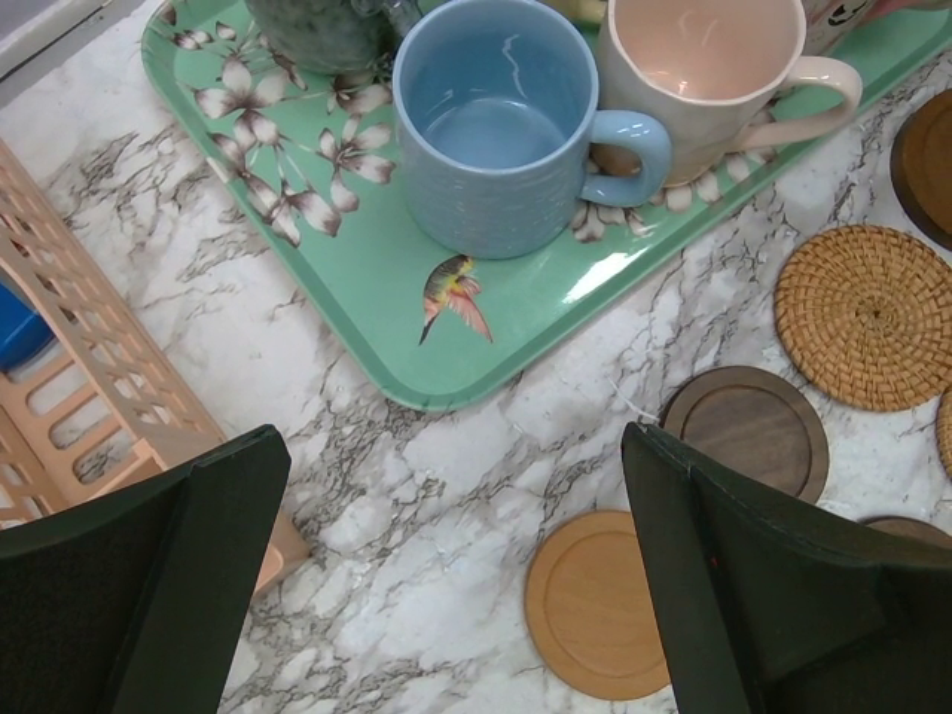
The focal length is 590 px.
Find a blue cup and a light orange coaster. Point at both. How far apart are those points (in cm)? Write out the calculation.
Blue cup: pixel (494, 75), depth ≈ 30.8 cm
Light orange coaster: pixel (589, 613), depth ≈ 28.9 cm
Offset in the image plane ≈ 28.1 cm
Depth offset = 30.8 − 28.9 = 1.9 cm
Straight-line distance = √(offset in the image plane² + depth offset²) = √(28.1² + 1.9²) = 28.2 cm
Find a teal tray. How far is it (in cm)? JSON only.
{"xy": [299, 142], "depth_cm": 34.3}
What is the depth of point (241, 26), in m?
0.360
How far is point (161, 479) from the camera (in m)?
0.103
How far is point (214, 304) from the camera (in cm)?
32.7
